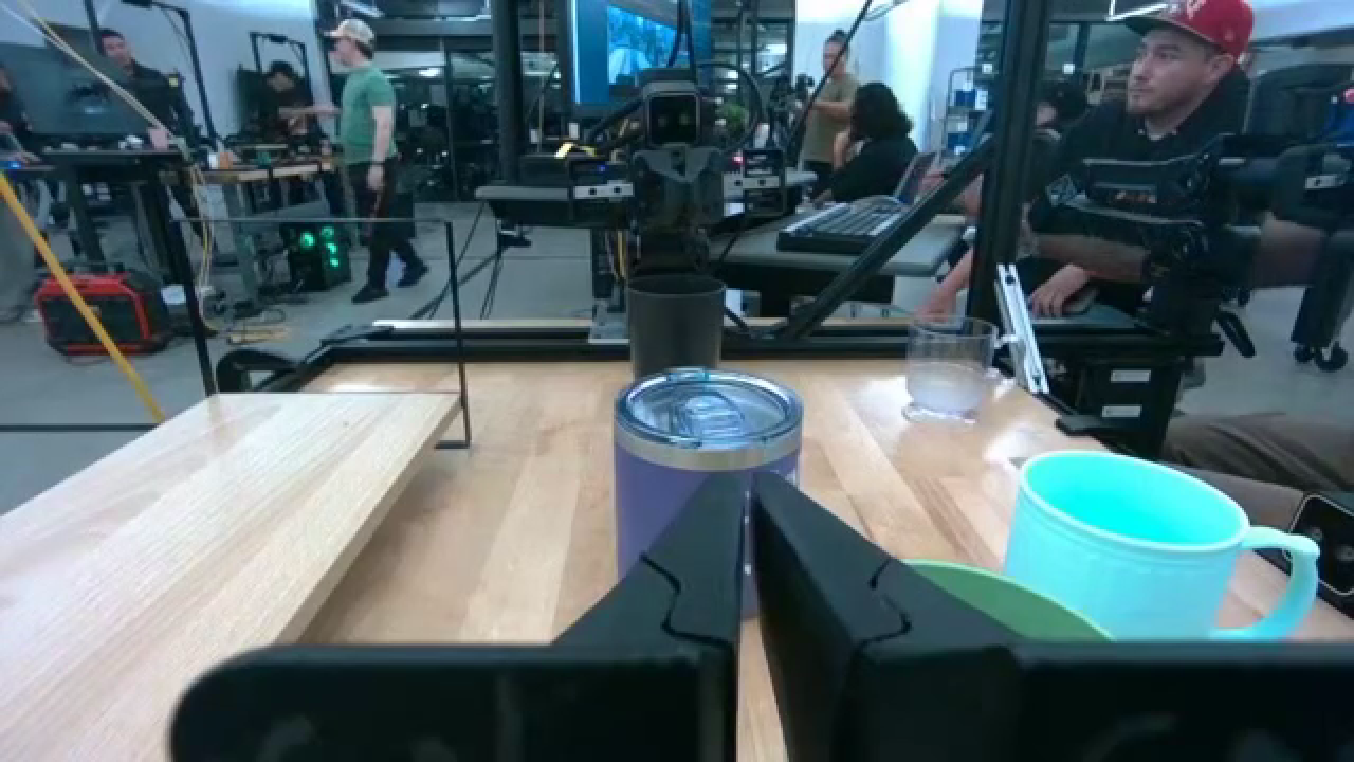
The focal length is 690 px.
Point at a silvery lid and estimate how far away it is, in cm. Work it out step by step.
Position in the image: (692, 409)
Opposite edges: (616, 409), (800, 409)
Size in the image = 800 − 616 = 184 px
Actual size ≈ 9.7 cm
Distance from the camera = focal length × actual size ÷ size in the image = 690 × 9.7 ÷ 184 = 36.4 cm
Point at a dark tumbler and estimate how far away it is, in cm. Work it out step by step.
Position in the image: (673, 299)
Opposite edges: (628, 327), (721, 323)
Size in the image = √((721 − 628)² + (327 − 323)²) = 93 px
Actual size ≈ 6.9 cm
Distance from the camera = focal length × actual size ÷ size in the image = 690 × 6.9 ÷ 93 = 51.2 cm
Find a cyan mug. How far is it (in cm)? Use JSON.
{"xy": [1122, 538], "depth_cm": 26.6}
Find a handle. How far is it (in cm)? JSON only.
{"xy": [1285, 617], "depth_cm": 29.7}
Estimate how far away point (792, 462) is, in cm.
34.5
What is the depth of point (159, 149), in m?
3.850
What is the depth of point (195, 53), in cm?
405.5
